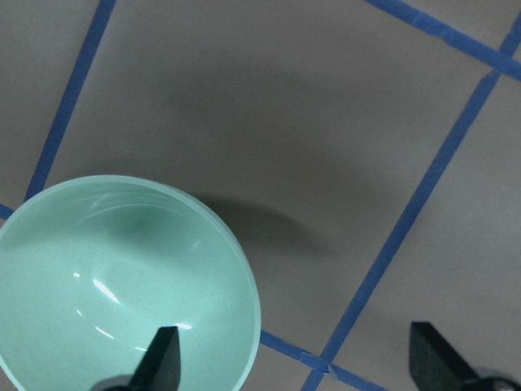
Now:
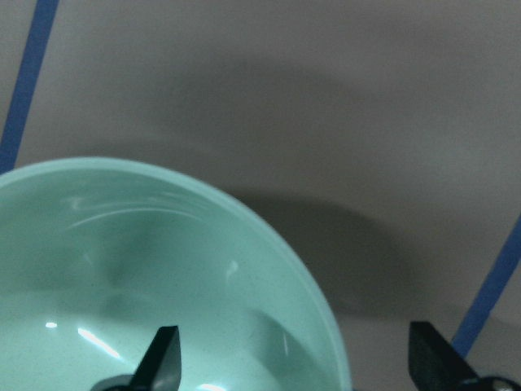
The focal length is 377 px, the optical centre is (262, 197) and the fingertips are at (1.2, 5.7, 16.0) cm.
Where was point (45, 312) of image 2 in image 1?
[70, 270]
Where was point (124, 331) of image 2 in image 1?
[123, 286]
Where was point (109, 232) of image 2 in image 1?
[116, 219]
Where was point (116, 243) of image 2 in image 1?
[120, 226]
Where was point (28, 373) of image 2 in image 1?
[55, 309]
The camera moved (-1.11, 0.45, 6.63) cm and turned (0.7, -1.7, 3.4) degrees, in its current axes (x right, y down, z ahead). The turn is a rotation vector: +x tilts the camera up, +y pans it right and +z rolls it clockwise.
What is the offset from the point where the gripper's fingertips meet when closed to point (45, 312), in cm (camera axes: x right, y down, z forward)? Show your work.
Same point in image 1: (70, 270)
Lens distortion: small
Corrected for the turn = (70, 270) rotated by (-0.7, 1.7, -3.4) degrees = (88, 285)
Shift in x = 88 - 45 = 43 px
Pixels from centre = 88 - 262 = -174 px
Depth = (focal length × move right - pixels from centre × move ahead) / shift = (377 × (-1.11) - (-174) × 6.63) / 43 = (-418.47 - (-1153.62)) / 43 = 735.15 / 43 = 17.1 cm
Right of the camera = (x - centre x) × depth / focal length = (45 - 262) × 17.1 / 377 = -9.8 cm
Down from the camera = (y - centre y) × depth / focal length = (312 - 197) × 17.1 / 377 = 5.2 cm
From the fingertips = (right, down, depth) - fingertips = (-9.8, 5.2, 17.1) - (1.2, 5.7, 16.0) = (-11.0, -0.5, 1.1) cm
If I closed now, would that point be between the fingertips? no
